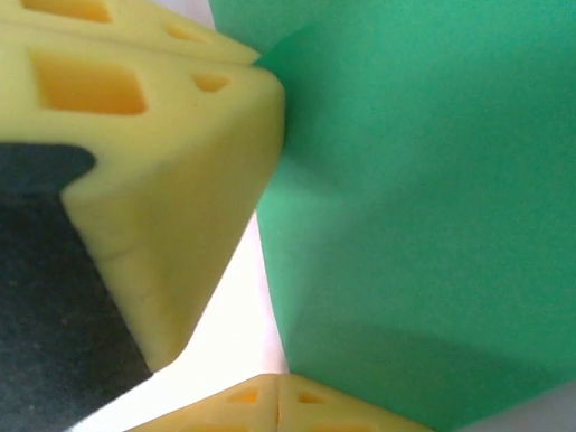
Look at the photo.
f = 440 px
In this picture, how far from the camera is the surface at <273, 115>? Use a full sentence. The distance from the camera to the surface at <273, 115> comes out to 6.3 cm.
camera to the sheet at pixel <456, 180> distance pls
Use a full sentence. Judging by eye, the sheet at pixel <456, 180> is 5.6 cm from the camera.
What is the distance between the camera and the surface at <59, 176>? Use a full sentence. Relative to the camera, the surface at <59, 176> sits at a depth of 3.3 cm.
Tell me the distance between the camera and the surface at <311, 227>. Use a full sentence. Along the camera's viewing axis, the surface at <311, 227> is 7.6 cm out.
